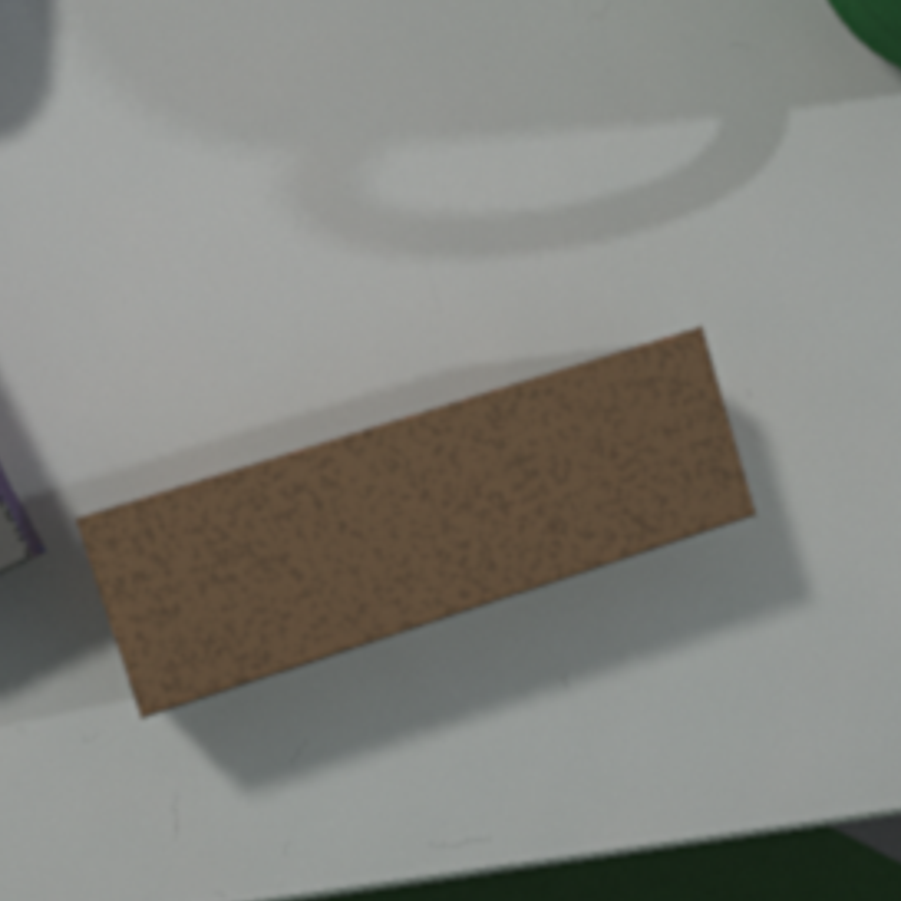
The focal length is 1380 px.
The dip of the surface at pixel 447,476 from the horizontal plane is 0 degrees.
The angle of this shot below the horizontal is 79 degrees.
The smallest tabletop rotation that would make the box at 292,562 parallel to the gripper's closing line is 18 degrees.
